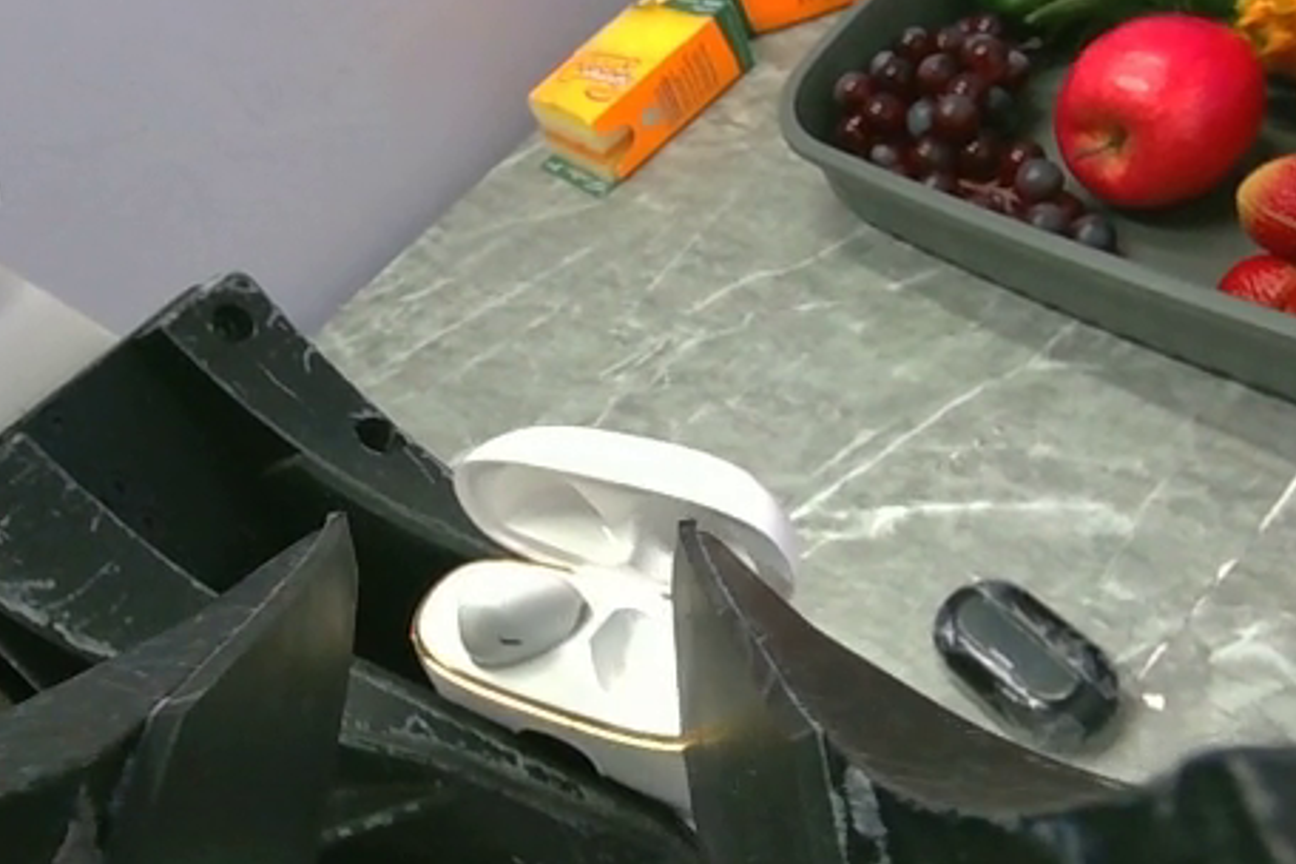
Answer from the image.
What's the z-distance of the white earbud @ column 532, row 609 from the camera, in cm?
15.8 cm
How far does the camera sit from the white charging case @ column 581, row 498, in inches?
6.5 in
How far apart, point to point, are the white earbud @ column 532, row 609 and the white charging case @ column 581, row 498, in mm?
18 mm
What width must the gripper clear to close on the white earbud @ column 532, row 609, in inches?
0.7 in
